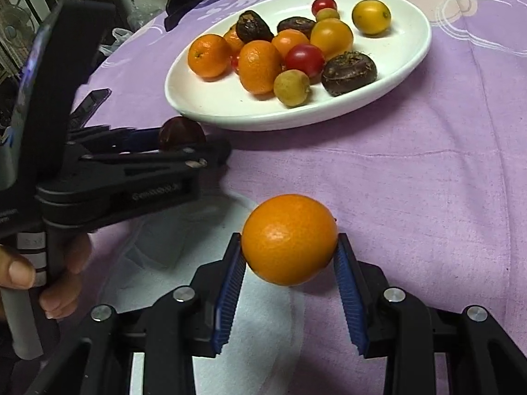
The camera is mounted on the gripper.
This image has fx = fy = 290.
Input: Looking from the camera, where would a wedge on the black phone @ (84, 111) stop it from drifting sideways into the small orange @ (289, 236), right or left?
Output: right
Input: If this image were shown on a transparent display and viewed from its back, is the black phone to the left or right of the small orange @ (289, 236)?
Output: right
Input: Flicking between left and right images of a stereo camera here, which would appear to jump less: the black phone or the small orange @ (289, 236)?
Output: the black phone
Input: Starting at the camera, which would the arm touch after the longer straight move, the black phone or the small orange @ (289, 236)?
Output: the black phone
